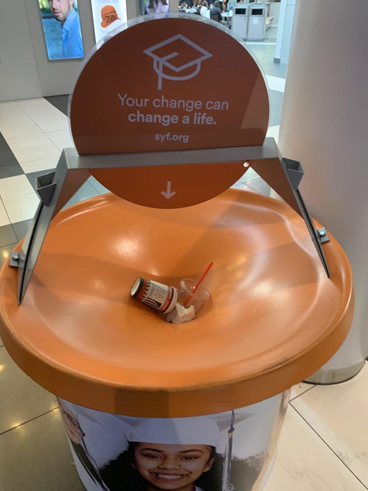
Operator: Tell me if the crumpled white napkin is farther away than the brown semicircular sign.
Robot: Yes
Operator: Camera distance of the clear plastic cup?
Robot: 4.8 feet
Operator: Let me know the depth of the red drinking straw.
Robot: 4.8 feet
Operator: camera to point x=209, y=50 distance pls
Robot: 3.7 feet
